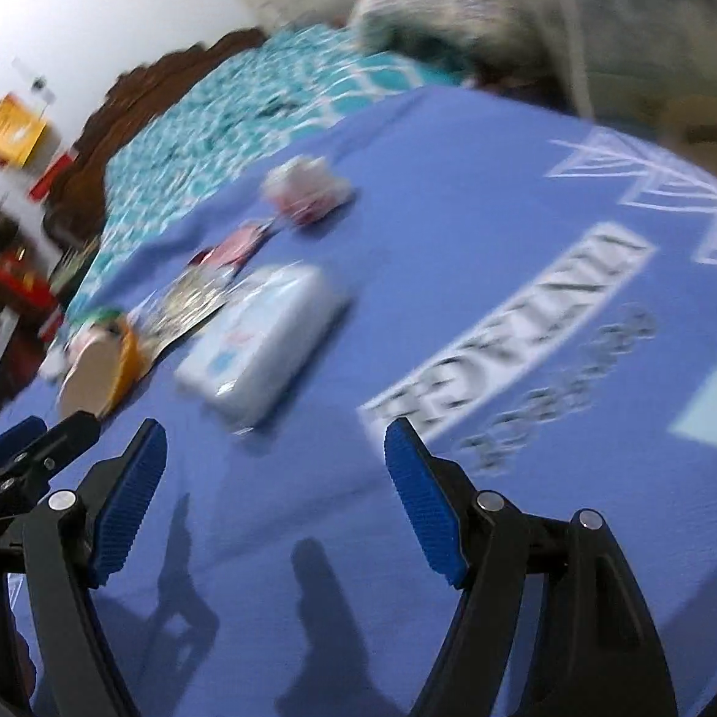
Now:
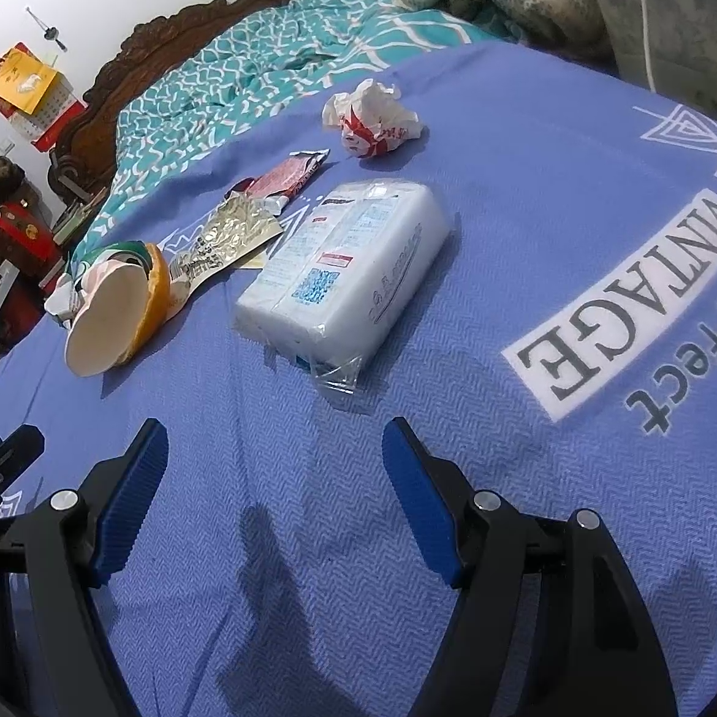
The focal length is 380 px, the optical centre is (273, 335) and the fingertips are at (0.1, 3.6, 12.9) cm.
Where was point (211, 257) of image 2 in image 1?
[172, 325]
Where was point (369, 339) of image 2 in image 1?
[264, 399]
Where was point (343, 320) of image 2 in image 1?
[240, 388]
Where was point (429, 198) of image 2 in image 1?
[317, 279]
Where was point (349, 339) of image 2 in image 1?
[246, 399]
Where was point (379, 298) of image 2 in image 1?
[271, 367]
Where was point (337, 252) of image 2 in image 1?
[243, 331]
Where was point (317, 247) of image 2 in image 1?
[232, 326]
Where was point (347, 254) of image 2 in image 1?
[249, 333]
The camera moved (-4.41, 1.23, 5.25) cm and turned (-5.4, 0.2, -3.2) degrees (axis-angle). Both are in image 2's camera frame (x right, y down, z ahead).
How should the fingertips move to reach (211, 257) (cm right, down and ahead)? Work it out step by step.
In image 1: (172, 325)
Lens distortion: too large to triangulate
Estimated depth: about 28.2 cm
Right of the camera = (x - centre x) * depth / focal length = (211 - 273) * 28.2 / 380 = -4.6 cm
Down from the camera = (y - centre y) * depth / focal length = (257 - 335) * 28.2 / 380 = -5.8 cm
Offset = (right, down, depth) - fingertips = (-4.6, -5.8, 28.2) - (0.1, 3.6, 12.9) = (-4.7, -9.4, 15.3) cm
Between the fingers? no
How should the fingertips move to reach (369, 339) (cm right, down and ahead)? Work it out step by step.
In image 1: (264, 399)
Lens distortion: small
Corrected for the turn = (264, 399) rotated by (5.4, -0.2, 3.2) degrees = (260, 362)
Disparity in x = 260 - 369 = -109 px
Pixels from centre = 260 - 273 = -13 px
Depth = (focal length * move right - pixels from centre * move ahead) / disparity = (380 * (-4.41) - (-13) * 5.25) / (-109) = (-1675.8 - (-68.25)) / (-109) = -1607.55 / (-109) = 14.7 cm
Right of the camera = (x - centre x) * depth / focal length = (369 - 273) * 14.7 / 380 = 3.7 cm
Down from the camera = (y - centre y) * depth / focal length = (339 - 335) * 14.7 / 380 = 0.2 cm
Offset = (right, down, depth) - fingertips = (3.7, 0.2, 14.7) - (0.1, 3.6, 12.9) = (3.6, -3.4, 1.8) cm
Between the fingers? no
